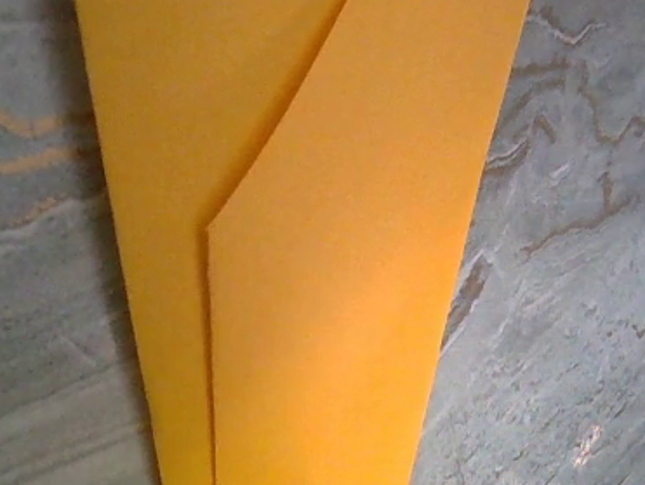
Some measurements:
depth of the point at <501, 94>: 9.7 centimeters
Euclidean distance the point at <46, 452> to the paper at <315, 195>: 3.8 centimeters
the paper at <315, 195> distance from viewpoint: 7.5 centimeters
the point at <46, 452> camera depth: 6.1 centimeters
